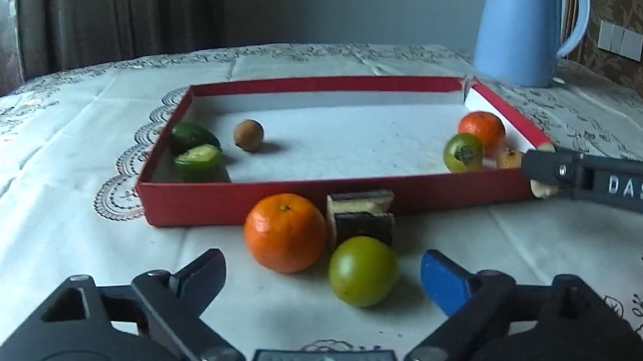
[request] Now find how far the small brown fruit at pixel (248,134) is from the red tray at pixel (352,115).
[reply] 12.0 centimetres
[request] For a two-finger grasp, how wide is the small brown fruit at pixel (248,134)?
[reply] 2.4 centimetres
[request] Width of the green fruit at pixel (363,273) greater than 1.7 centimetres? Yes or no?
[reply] yes
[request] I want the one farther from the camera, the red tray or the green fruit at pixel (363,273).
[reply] the red tray
